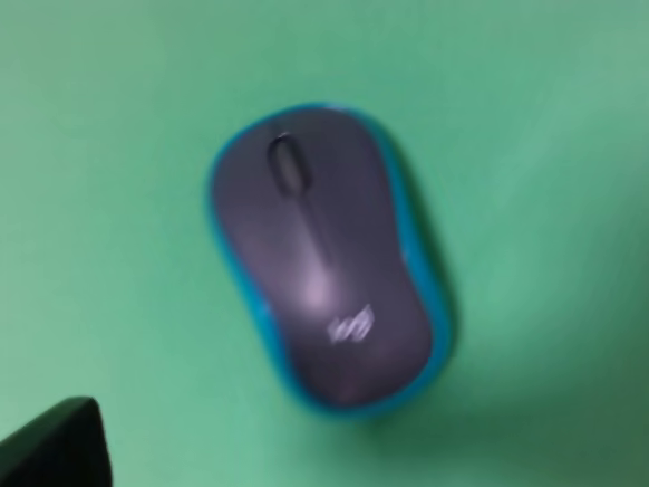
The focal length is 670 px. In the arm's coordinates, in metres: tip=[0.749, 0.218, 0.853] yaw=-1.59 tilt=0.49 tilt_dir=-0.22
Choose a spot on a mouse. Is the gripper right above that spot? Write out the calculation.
Mouse: at (318, 237)
Going straight down, the gripper lands at: (356, 405)
Offset right in the picture ≈ -0.010 m
Offset up in the picture ≈ 0.042 m
Picture right, in the arm's axes = (cos(yaw), sin(yaw)) = (cos(-1.59), sin(-1.59)) = (-0.019, -1.000)
Picture up, in the arm's axes = (-sin(yaw), cos(yaw)) = (1.000, -0.019)
Move = offset right · picture right + offset up · picture up = -0.010 · (-0.019, -1.000) + 0.042 · (1.000, -0.019) = (0.042, 0.009) m
Target = tip + move = (0.749, 0.218) + (0.042, 0.009) = (0.791, 0.227) m
Length of the move = √(0.042² + 0.009²) = 0.043 m
Lined up (within 0.02 m)? 0.043 ≥ 0.02, so no
